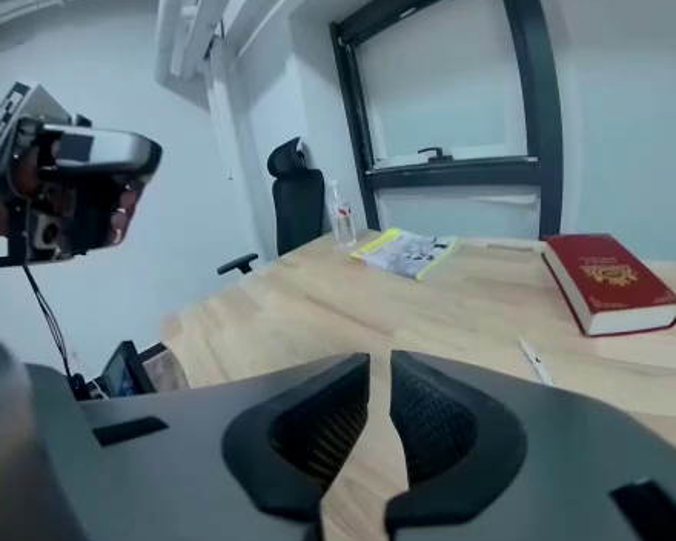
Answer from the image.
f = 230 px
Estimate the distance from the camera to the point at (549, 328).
Approximately 262 mm
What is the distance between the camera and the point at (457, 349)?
Approximately 302 mm
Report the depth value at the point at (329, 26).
Approximately 841 mm
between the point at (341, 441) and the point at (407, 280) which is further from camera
The point at (407, 280)
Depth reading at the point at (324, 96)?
Approximately 974 mm
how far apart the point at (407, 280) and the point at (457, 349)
Approximately 222 mm
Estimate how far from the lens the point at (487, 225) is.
Approximately 868 mm
